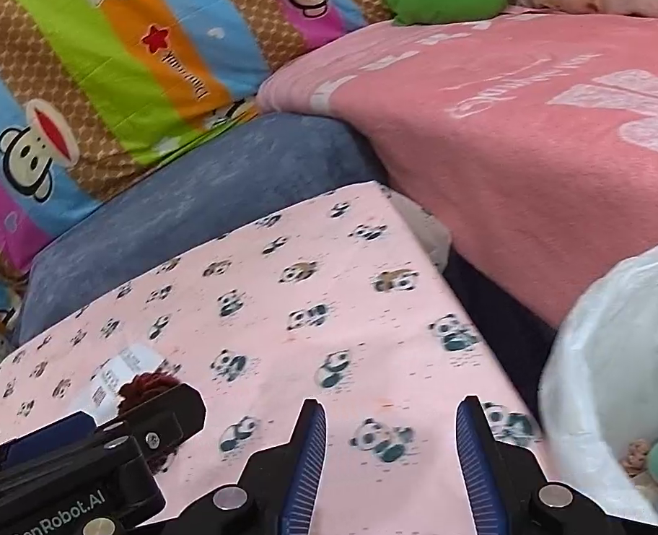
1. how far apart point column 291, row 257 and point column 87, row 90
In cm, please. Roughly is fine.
74 cm
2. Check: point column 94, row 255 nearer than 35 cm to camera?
no
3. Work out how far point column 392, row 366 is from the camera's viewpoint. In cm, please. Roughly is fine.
28 cm
